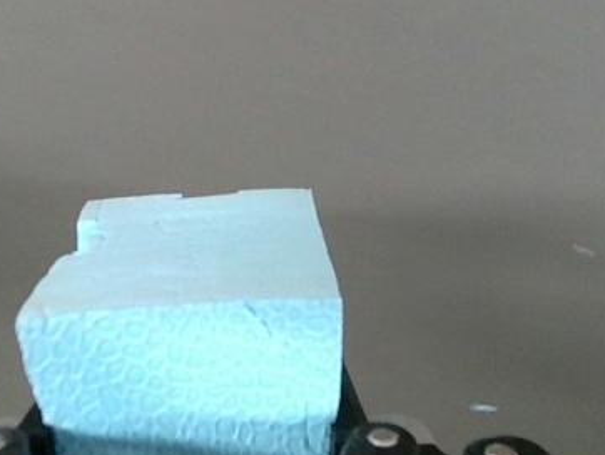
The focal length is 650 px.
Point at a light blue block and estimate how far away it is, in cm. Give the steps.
Position in the image: (181, 342)
Opposite edges: (32, 383), (340, 371)
Size in the image = √((340 - 32)² + (383 - 371)²) = 308 px
True size ≈ 5.7 cm
Depth = focal length · true size / size in the image = 650 · 5.7 / 308 = 12.0 cm
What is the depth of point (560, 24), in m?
0.33
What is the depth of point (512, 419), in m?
0.38
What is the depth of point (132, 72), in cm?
34.8
